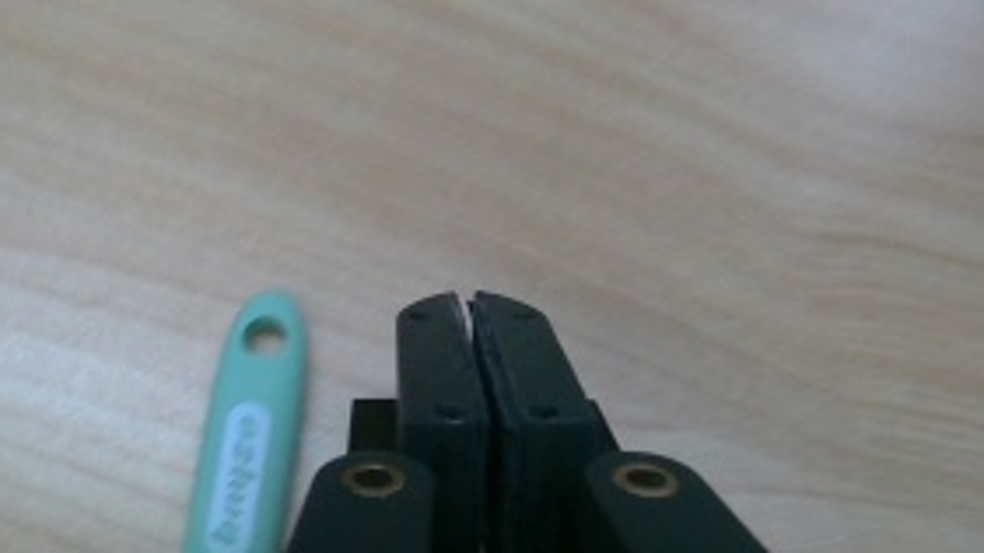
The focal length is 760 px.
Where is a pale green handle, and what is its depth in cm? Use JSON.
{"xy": [250, 435], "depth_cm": 12.2}
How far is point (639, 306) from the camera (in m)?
0.14
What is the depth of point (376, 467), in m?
0.07
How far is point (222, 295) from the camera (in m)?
0.14
